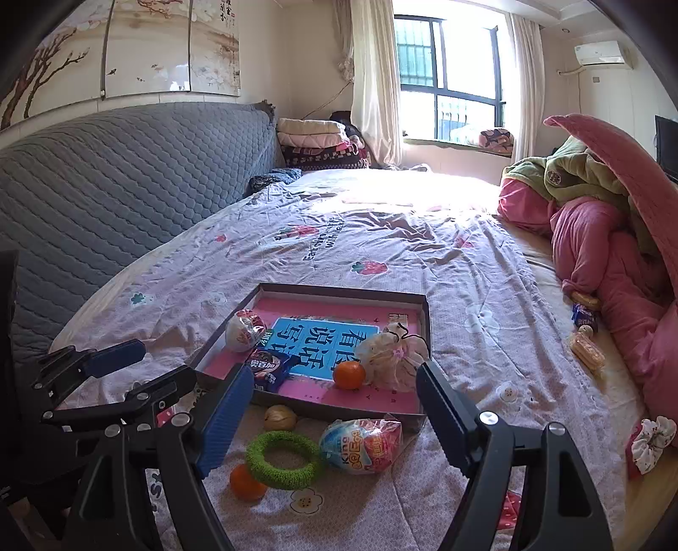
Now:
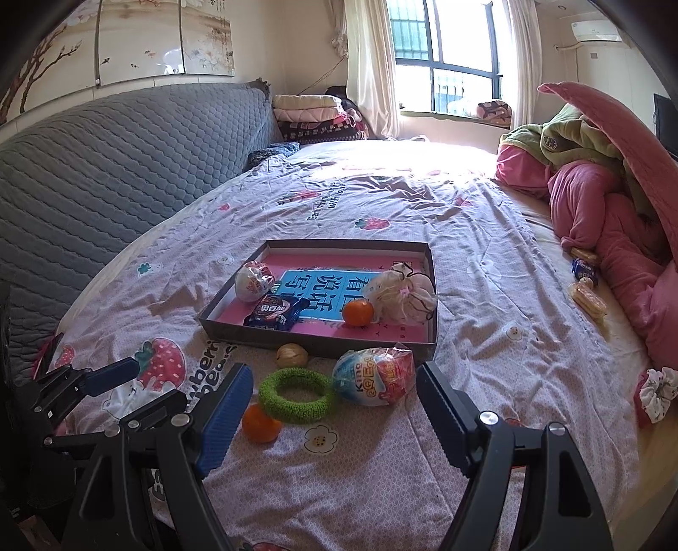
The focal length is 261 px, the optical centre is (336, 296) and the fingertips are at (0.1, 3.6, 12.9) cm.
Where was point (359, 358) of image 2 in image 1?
[346, 431]
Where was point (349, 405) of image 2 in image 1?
[335, 471]
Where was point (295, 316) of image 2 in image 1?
[285, 373]
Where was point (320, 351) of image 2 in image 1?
[310, 412]
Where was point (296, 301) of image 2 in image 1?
[287, 359]
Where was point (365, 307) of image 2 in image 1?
[357, 370]
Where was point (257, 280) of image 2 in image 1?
[248, 332]
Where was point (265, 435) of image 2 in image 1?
[251, 494]
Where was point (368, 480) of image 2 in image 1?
[350, 543]
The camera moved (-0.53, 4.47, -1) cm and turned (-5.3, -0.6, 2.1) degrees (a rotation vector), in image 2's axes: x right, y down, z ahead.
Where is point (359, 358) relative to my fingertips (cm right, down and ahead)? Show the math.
In image 1: (346, 431)
Lens distortion: too large to triangulate
Depth by eye ≈ 23.3 cm
Right of the camera = (x - centre x) × depth / focal length = (359 - 336) × 23.3 / 261 = 2.1 cm
Down from the camera = (y - centre y) × depth / focal length = (358 - 296) × 23.3 / 261 = 5.5 cm
From the fingertips = (right, down, depth) - fingertips = (2.1, 5.5, 23.3) - (0.1, 3.6, 12.9) = (2.0, 1.9, 10.4) cm
Is that point where the fingertips would close? no
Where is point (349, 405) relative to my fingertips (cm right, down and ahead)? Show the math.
In image 1: (335, 471)
Lens distortion: too large to triangulate
Depth by eye ≈ 24.4 cm
Right of the camera ≈ 1.3 cm
Down from the camera ≈ 10.8 cm
From the fingertips = (right, down, depth) - fingertips = (1.3, 10.8, 24.4) - (0.1, 3.6, 12.9) = (1.2, 7.2, 11.5) cm
Is that point where the fingertips would close? no
